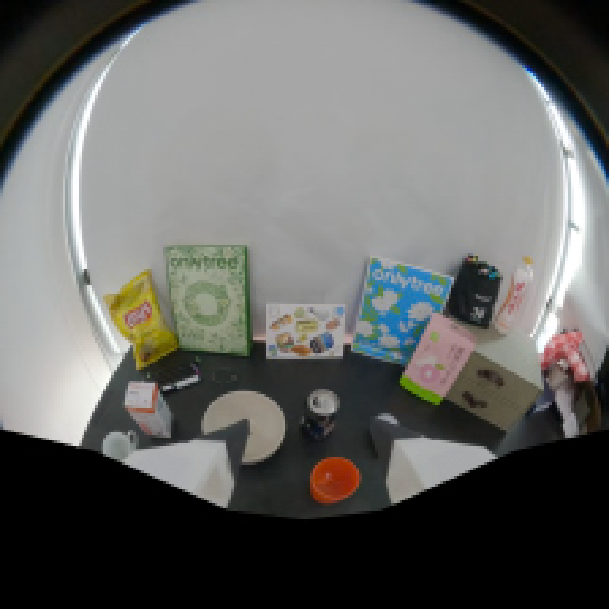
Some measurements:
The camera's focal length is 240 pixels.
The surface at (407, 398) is 0.0 cm above the table.
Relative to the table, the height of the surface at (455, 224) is 40.0 cm.
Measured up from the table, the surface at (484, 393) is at 7.8 cm.
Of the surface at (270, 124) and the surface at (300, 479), the surface at (300, 479) is lower.
